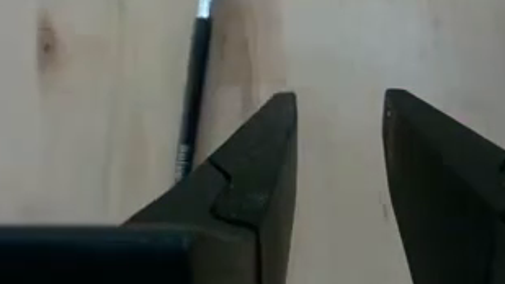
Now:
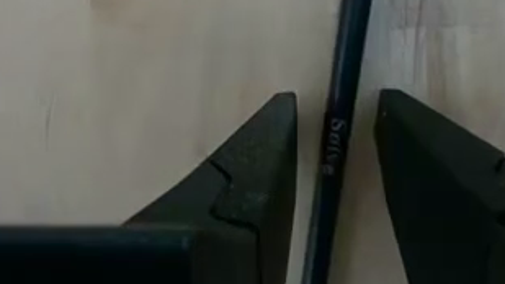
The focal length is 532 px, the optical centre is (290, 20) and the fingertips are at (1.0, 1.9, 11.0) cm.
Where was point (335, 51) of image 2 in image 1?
[184, 104]
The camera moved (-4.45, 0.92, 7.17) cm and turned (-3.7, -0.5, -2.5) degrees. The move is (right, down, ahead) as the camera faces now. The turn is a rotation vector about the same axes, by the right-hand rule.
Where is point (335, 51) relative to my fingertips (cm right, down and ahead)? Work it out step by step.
Match in image 1: (184, 104)
Lens distortion: small
Corrected for the turn = (184, 104) rotated by (3.7, 0.5, 2.5) degrees = (187, 64)
Parallax in x = 187 - 335 = -148 px
Pixels from centre = 187 - 290 = -103 px
Depth = (focal length × move right - pixels from centre × move ahead) / parallax = (532 × (-4.45) - (-103) × 7.17) / (-148) = (-2367.4 - (-738.51)) / (-148) = -1628.89 / (-148) = 11.0 cm
Right of the camera = (x - centre x) × depth / focal length = (335 - 290) × 11.0 / 532 = 0.9 cm
Down from the camera = (y - centre y) × depth / focal length = (51 - 20) × 11.0 / 532 = 0.6 cm
From the fingertips = (right, down, depth) - fingertips = (0.9, 0.6, 11.0) - (1.0, 1.9, 11.0) = (-0.1, -1.3, 0.0) cm
Between the fingers? maybe
